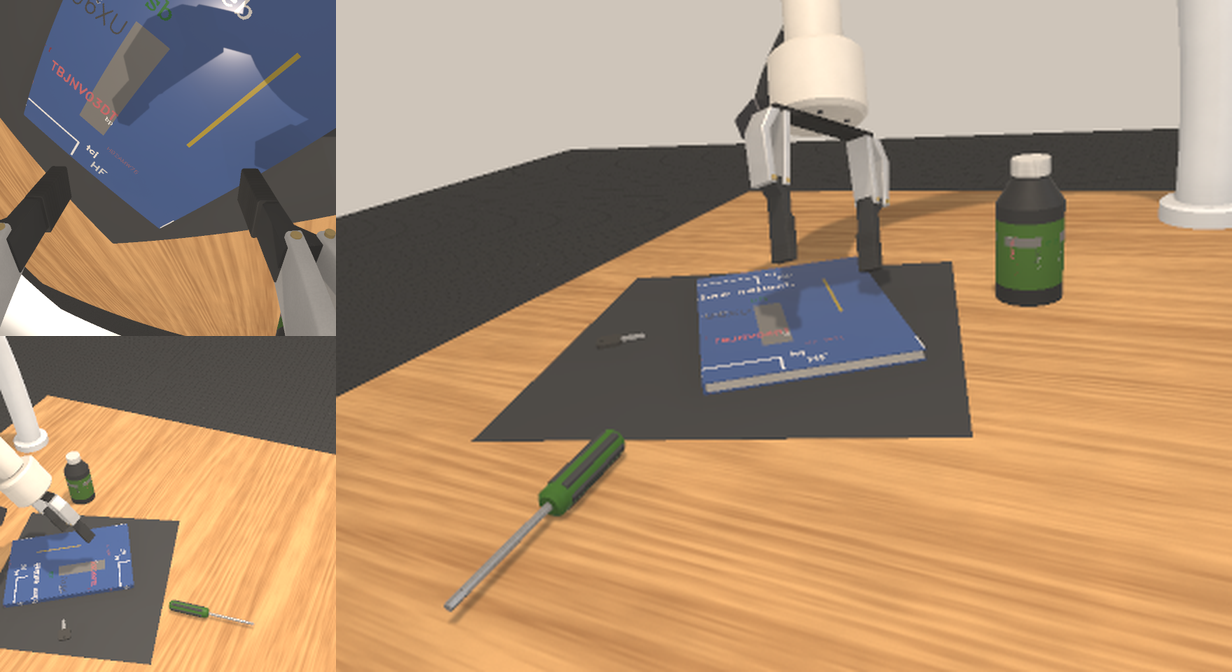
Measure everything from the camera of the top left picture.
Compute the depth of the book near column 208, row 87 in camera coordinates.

14.9 centimeters

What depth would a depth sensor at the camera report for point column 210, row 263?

28.6 centimeters

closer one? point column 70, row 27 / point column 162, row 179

point column 70, row 27

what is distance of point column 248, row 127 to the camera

15.5 centimeters

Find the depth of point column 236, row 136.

16.2 centimeters

